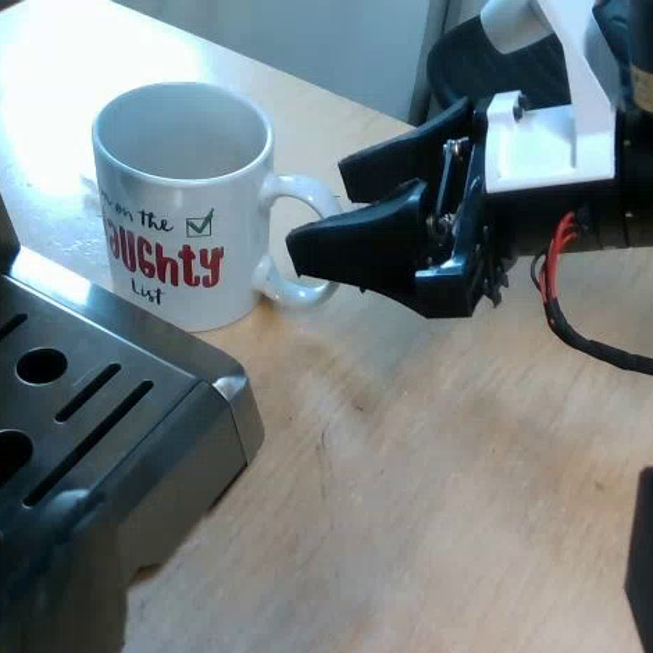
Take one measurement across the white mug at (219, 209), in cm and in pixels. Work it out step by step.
Real size: about 11.6 cm
Opposite edges: (200, 82), (236, 319)
Size in pixels = sqrt((236 - 200)^2 + (319 - 82)^2) = 240 px
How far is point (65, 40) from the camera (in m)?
0.596
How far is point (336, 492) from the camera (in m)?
0.373
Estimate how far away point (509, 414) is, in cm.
41.5
